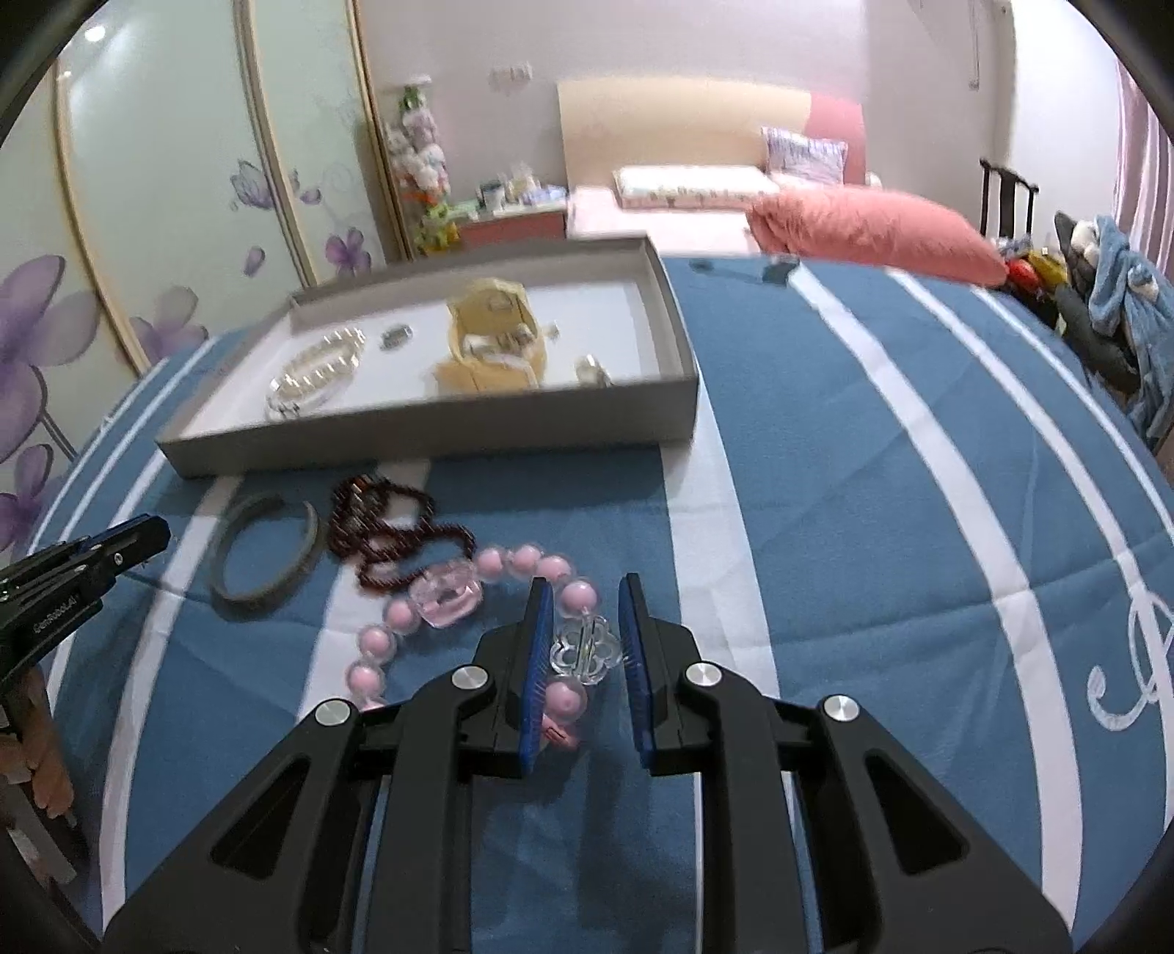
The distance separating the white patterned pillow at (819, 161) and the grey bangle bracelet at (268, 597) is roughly 233cm.
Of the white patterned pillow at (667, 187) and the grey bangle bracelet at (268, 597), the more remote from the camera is the white patterned pillow.
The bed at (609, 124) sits 157cm from the camera.
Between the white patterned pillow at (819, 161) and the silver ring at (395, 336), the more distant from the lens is the white patterned pillow.
